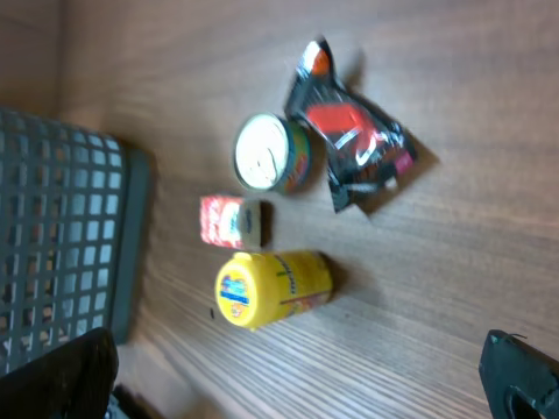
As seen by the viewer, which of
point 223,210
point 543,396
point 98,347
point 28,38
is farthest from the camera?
point 28,38

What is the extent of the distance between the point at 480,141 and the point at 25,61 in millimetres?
928

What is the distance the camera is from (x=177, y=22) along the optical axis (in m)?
0.518

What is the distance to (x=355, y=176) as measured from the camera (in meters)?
0.308

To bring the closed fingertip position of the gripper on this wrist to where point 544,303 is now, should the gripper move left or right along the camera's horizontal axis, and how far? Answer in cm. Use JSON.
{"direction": "right", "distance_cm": 16.2}

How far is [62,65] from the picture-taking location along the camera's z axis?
817 millimetres

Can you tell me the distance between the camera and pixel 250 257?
0.989 ft

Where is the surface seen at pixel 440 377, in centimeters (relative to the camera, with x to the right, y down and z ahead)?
(11.9, 12.4, 27.0)

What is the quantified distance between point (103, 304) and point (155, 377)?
129 millimetres

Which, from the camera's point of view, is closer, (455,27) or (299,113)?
(455,27)

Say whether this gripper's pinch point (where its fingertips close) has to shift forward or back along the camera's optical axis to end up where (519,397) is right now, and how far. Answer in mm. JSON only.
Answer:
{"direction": "back", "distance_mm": 18}

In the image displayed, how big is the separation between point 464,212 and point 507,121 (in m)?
0.067

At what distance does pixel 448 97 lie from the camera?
0.883ft

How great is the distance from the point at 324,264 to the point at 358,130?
122 millimetres

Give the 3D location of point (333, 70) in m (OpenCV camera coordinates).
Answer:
(0.046, -0.118, 0.318)

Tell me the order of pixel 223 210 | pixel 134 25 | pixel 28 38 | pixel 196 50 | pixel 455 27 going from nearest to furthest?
1. pixel 455 27
2. pixel 223 210
3. pixel 196 50
4. pixel 134 25
5. pixel 28 38

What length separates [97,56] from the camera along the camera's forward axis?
2.284ft

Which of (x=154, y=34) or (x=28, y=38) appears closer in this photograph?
(x=154, y=34)

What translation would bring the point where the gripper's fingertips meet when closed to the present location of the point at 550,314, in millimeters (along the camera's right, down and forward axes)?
(164, 31, 130)

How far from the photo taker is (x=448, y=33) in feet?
0.885

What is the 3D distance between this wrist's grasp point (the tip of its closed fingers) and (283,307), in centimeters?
20.9

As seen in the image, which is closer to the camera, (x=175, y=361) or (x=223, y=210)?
(x=223, y=210)

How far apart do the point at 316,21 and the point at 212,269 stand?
292 mm

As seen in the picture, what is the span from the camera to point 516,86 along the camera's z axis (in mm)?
239

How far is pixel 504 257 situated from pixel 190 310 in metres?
0.370

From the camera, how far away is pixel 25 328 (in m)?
0.485

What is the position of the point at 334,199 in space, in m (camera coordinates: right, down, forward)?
(0.047, -0.008, 0.317)
